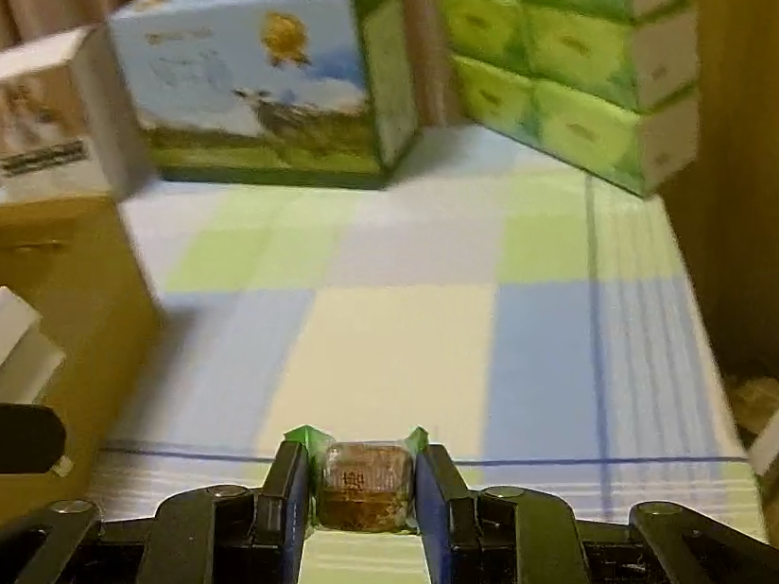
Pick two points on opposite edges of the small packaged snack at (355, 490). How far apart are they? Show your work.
True span: about 1.7 cm
Opposite edges: (355, 441), (355, 531)
Span in pixels = 531 - 441 = 90 px
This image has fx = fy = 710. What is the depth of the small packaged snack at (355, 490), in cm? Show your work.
Distance from the camera = focal length * true span / span in pixels = 710 * 1.7 / 90 = 13.4 cm
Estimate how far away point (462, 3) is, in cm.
67.0
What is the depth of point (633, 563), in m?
0.08
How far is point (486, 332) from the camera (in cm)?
50.7
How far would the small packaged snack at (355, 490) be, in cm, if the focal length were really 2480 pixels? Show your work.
Distance from the camera = focal length * true span / span in pixels = 2480 * 1.7 / 90 = 46.8 cm
